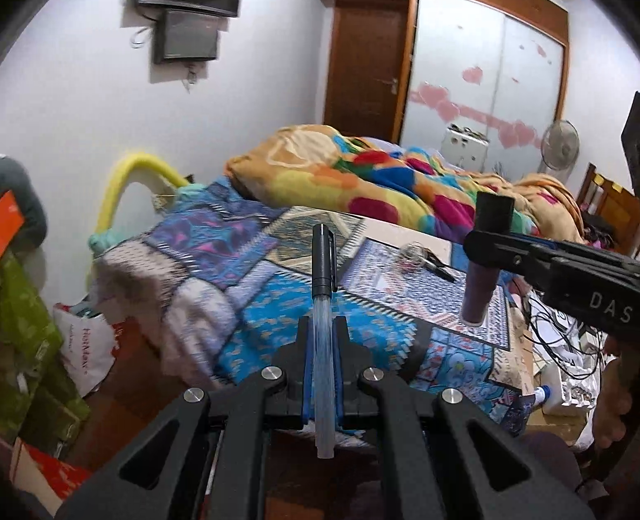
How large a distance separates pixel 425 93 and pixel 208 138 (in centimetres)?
177.1

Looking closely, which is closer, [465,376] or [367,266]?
[465,376]

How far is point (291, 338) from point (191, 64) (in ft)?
4.684

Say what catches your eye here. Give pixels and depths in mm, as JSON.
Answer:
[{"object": "pen", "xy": [323, 291], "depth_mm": 131}, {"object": "bed", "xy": [281, 291], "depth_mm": 404}, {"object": "wooden door", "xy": [365, 60], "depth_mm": 2124}, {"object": "bright blanket", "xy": [365, 172], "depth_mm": 773}]

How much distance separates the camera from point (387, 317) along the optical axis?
1.230ft

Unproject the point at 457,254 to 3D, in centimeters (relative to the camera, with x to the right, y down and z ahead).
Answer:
(31.4, -1.4, 52.0)

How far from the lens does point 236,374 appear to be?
342mm

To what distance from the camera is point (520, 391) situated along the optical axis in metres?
0.274

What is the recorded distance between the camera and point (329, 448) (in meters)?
0.097

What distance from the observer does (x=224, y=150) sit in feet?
4.939

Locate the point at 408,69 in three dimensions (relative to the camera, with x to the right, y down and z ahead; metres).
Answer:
(0.744, -1.625, 1.613)

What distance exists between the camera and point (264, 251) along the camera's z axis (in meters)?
0.489

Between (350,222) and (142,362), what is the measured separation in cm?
85.3

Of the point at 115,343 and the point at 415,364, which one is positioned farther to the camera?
the point at 115,343

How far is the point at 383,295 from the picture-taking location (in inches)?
16.21

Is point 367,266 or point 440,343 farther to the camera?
point 367,266

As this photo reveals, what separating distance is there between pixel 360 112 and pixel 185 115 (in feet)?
6.798

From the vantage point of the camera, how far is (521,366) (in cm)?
29.6
